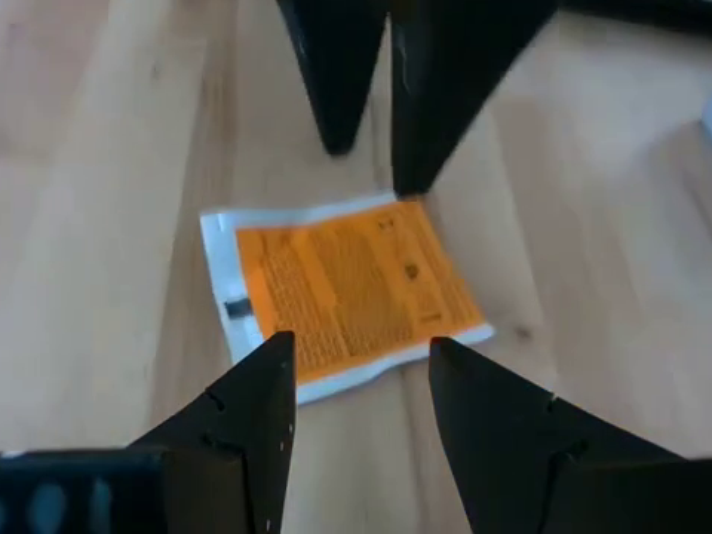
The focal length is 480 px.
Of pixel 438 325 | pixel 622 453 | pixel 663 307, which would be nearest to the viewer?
pixel 622 453

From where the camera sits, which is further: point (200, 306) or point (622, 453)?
point (200, 306)

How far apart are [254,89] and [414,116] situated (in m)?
0.093

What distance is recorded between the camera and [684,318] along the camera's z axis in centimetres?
19.0

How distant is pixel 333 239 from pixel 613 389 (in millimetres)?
108

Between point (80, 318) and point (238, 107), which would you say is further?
point (238, 107)

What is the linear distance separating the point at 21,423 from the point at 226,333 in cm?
5.8

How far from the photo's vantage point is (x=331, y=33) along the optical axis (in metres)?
0.170

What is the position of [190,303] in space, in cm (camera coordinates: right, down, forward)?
(-5.2, 1.1, 14.7)

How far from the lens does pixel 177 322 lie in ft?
0.468

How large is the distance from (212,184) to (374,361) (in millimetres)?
85

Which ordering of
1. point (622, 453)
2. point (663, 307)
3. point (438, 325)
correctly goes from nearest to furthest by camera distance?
point (622, 453) < point (438, 325) < point (663, 307)

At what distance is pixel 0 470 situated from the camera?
34 mm

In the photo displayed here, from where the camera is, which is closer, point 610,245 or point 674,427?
point 674,427

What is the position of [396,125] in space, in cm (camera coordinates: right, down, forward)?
(1.2, -4.1, 14.1)

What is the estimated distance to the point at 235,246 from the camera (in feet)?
0.524

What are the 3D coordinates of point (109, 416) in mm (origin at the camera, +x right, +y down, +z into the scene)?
(-67, 40, 125)

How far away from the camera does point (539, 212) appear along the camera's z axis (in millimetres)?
201

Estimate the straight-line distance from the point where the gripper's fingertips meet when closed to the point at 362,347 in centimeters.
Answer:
4.2

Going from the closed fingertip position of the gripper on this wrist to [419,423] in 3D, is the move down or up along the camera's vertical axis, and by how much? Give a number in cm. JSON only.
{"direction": "down", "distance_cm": 2.7}

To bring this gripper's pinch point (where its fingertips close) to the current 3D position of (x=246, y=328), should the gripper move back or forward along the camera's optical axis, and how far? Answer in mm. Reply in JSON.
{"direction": "forward", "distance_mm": 37}

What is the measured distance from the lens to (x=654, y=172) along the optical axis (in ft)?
0.755

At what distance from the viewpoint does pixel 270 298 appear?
15.3cm

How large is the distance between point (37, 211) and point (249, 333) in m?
0.081

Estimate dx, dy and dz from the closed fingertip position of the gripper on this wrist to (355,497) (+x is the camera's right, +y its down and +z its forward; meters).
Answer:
(-0.004, 0.043, 0.021)

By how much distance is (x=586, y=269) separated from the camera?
19.1 cm

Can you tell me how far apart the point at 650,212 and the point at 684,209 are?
0.020 m
